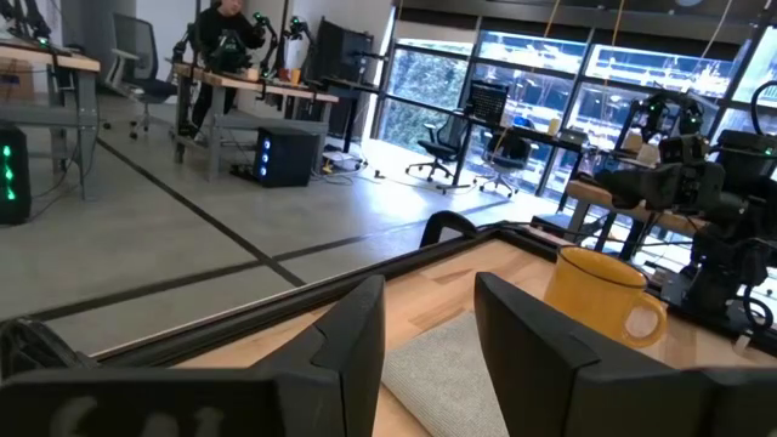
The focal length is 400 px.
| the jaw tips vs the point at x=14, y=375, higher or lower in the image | higher |
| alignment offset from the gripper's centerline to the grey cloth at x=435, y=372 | right: 2.8 cm / down: 19.2 cm |
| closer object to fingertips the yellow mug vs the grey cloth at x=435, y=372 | the grey cloth |
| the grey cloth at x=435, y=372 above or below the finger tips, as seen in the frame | below |
